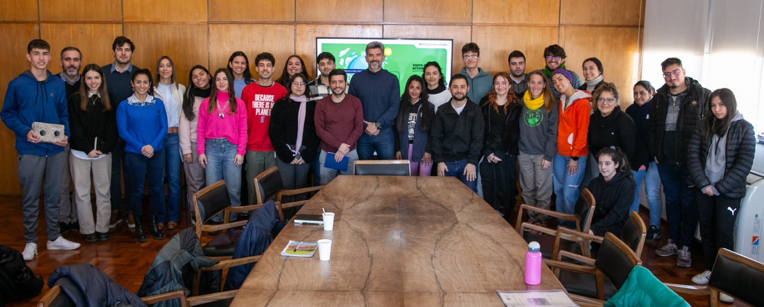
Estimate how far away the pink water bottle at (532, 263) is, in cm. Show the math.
Endpoints: (534, 241), (531, 285)
Physical size: about 16.2 cm
Apparent size = sqrt((534 - 531)^2 + (285 - 241)^2) = 44 px
Focal length: about 550 px
Depth = focal length * physical size / apparent size = 550 * 16.2 / 44 = 202.5 cm
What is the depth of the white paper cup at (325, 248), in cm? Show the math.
Endpoints: (324, 239), (324, 261)
Physical size: about 8.9 cm
Apparent size = 261 - 239 = 22 px
Depth = focal length * physical size / apparent size = 550 * 8.9 / 22 = 222.5 cm
